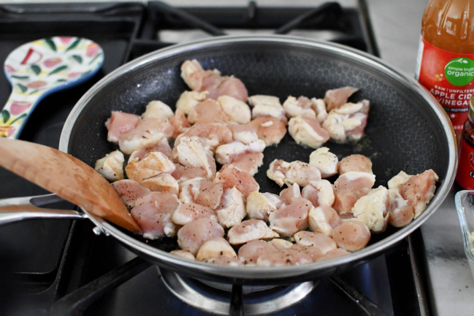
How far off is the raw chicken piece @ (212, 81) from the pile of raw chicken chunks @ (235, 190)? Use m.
0.129 meters
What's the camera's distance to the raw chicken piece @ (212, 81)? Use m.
0.605 meters
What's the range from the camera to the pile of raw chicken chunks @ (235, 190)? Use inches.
20.1 inches
